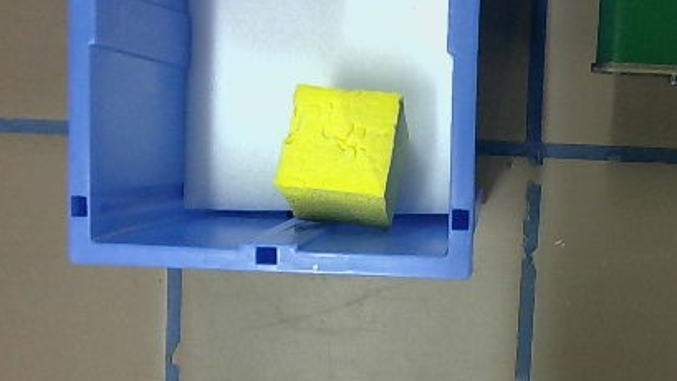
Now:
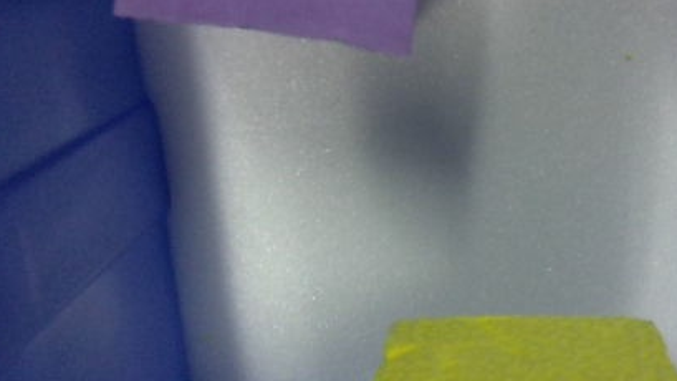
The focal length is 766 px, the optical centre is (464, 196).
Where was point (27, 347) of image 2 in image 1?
[117, 55]
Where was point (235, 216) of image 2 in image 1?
[219, 73]
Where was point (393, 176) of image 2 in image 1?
[296, 60]
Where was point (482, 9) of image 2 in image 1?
out of view
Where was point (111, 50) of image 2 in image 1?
out of view
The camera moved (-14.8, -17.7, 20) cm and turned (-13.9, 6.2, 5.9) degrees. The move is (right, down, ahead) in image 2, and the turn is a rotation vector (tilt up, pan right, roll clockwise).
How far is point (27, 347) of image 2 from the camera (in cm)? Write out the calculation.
Match in image 1: (117, 55)
Lens distortion: small
Without the rotation = (117, 55) rotated by (13.9, -6.2, -5.9) degrees = (-46, -118)
Shift in y = -118 - 347 = -465 px
Pixels from centre = -118 - 196 = -314 px
Depth = (focal length × move down - pixels from centre × move ahead) / shift = (766 × (-17.7) - (-314) × 20) / (-465) = (-13558.2 - (-6280)) / (-465) = -7278.2 / (-465) = 15.7 cm
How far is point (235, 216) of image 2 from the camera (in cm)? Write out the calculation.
Match in image 1: (219, 73)
Lens distortion: small
Without the rotation = (219, 73) rotated by (13.9, -6.2, -5.9) degrees = (79, -105)
Shift in y = -105 - 216 = -321 px
Pixels from centre = -105 - 196 = -301 px
Depth = (focal length × move down - pixels from centre × move ahead) / shift = (766 × (-17.7) - (-301) × 20) / (-321) = (-13558.2 - (-6020)) / (-321) = -7538.2 / (-321) = 23.5 cm
